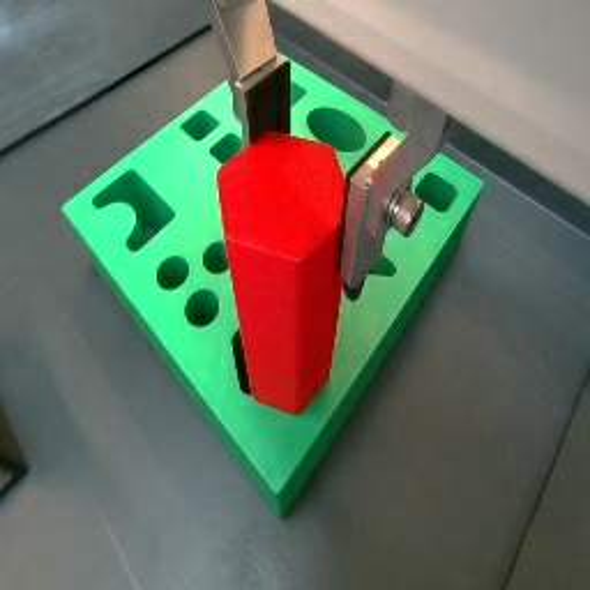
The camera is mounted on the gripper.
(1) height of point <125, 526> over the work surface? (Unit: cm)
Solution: about 0.0 centimetres
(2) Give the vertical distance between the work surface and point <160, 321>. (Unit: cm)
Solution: about 4.9 centimetres
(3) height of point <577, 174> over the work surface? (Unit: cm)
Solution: about 19.0 centimetres
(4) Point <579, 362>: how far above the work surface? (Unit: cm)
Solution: about 0.0 centimetres
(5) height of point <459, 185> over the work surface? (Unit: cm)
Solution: about 4.9 centimetres
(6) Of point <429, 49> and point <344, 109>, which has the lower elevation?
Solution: point <344, 109>
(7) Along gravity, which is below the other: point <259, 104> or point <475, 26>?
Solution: point <259, 104>
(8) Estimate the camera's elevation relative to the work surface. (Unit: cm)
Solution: about 23.3 centimetres
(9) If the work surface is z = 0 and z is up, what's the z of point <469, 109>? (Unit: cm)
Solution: about 19.1 centimetres
